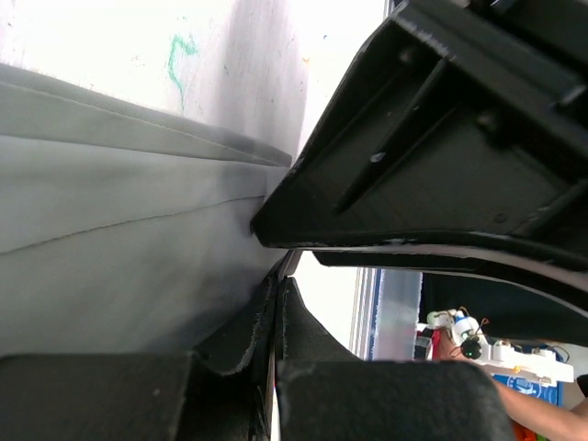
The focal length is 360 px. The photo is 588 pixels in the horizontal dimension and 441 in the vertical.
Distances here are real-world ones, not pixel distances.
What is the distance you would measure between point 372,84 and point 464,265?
0.069 m

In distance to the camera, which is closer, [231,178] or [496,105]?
[496,105]

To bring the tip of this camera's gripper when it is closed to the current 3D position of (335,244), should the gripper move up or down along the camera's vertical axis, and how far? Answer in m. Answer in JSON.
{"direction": "up", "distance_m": 0.018}

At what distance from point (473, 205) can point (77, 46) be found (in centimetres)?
9.2

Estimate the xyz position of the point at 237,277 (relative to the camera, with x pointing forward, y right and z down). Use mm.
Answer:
(131, -23, 20)

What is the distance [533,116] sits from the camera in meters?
0.071

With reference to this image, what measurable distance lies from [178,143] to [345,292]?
198 millimetres

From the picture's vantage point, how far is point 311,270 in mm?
201

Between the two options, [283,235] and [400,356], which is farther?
[400,356]

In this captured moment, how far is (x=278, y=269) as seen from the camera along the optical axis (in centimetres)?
15.6

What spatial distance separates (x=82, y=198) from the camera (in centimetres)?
7.4

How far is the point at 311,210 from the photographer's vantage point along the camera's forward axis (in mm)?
114

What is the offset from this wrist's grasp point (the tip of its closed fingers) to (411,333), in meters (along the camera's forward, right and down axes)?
(0.515, 0.215, 0.179)

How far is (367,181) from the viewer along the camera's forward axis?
0.102 meters

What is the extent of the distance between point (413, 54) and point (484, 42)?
0.021 m

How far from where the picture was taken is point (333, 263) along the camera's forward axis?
0.151 m

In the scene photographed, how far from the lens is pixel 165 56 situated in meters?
0.094

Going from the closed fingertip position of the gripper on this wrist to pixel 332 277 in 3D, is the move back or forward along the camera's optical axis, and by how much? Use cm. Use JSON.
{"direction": "forward", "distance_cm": 8.8}

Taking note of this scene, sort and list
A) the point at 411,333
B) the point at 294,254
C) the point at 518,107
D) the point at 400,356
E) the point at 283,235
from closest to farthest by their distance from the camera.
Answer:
the point at 518,107 → the point at 283,235 → the point at 294,254 → the point at 400,356 → the point at 411,333

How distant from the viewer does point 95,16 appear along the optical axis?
75 mm

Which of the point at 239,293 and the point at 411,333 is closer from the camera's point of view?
the point at 239,293

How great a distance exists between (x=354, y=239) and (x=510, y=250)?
40 mm

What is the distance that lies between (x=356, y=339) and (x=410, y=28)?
25.8 centimetres

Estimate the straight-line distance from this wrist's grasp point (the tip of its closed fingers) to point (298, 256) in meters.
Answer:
0.024

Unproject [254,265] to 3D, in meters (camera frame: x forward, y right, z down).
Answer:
(0.141, -0.018, 0.016)

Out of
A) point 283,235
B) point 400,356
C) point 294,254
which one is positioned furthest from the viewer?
point 400,356

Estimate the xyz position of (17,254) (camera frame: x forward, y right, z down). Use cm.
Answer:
(6.4, -5.1, 0.5)
